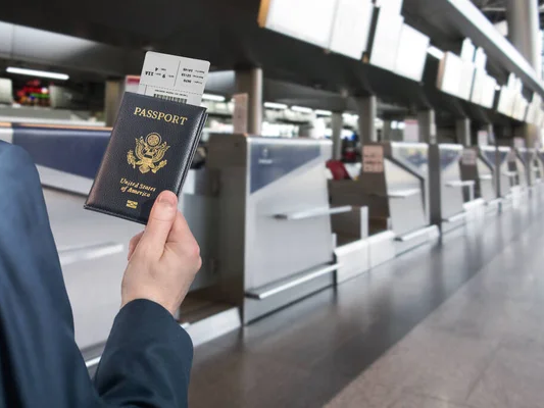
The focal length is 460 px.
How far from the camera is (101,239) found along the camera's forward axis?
8.09 ft

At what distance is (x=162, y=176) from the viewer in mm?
683

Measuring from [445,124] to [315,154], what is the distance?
24.4 meters

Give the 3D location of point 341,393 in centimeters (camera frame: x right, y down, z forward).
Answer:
(35, 95, 231)

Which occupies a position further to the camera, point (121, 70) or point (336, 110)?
point (336, 110)

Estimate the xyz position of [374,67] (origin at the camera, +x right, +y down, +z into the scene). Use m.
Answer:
(2.11, -2.81, 9.55)

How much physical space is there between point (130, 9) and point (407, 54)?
3854 millimetres

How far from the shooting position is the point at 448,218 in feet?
23.8

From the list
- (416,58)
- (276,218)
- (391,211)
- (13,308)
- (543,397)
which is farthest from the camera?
(416,58)

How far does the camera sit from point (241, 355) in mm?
2756

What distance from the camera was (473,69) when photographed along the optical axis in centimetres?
968

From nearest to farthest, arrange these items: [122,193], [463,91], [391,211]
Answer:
[122,193]
[391,211]
[463,91]

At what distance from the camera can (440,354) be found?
2.77m

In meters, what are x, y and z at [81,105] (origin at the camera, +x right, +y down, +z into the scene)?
(-5.65, -2.91, 13.48)

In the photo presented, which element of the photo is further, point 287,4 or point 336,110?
point 336,110

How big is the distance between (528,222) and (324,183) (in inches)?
234

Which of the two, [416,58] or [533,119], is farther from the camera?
[533,119]

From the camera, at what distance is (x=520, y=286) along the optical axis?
4.30 m

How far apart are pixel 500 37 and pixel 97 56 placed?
868cm

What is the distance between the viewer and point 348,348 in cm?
288

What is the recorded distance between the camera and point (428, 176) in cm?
695

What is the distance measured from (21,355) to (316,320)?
10.2 ft

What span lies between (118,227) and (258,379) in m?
1.13
